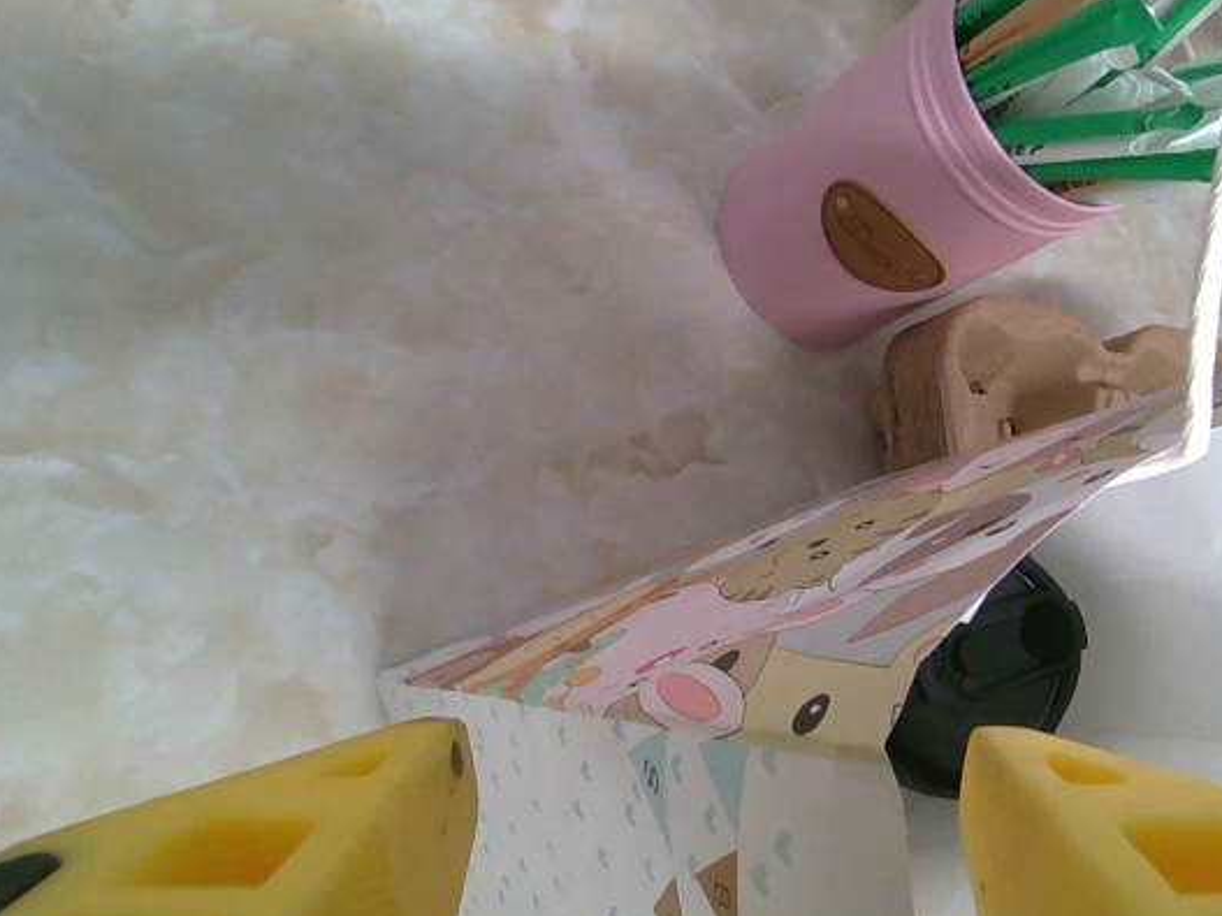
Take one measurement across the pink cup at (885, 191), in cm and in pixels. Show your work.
Real span: about 9.3 cm
Edge pixels: (822, 96), (952, 291)
Apparent span = sqrt((952 - 822)^2 + (291 - 96)^2) = 234 px
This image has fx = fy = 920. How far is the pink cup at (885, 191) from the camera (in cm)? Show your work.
Depth = focal length * real span / apparent span = 920 * 9.3 / 234 = 36.6 cm
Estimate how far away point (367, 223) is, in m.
0.35
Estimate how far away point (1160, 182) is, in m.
0.27
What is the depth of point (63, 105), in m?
0.31
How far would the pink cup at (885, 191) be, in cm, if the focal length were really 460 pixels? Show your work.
Depth = focal length * real span / apparent span = 460 * 9.3 / 234 = 18.3 cm
